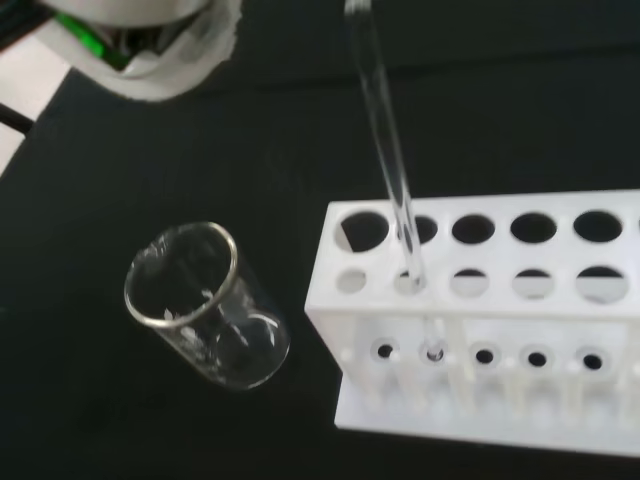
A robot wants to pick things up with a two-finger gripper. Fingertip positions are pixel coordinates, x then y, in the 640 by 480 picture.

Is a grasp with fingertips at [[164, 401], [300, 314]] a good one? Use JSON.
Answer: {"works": false, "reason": "slips"}

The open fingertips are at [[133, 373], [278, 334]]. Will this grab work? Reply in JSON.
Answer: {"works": false, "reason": "slips"}

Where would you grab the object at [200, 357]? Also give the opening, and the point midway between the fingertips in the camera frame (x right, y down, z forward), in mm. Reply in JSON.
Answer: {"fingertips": [[139, 349], [261, 250]], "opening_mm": 89, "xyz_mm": [-71, 34, 358]}

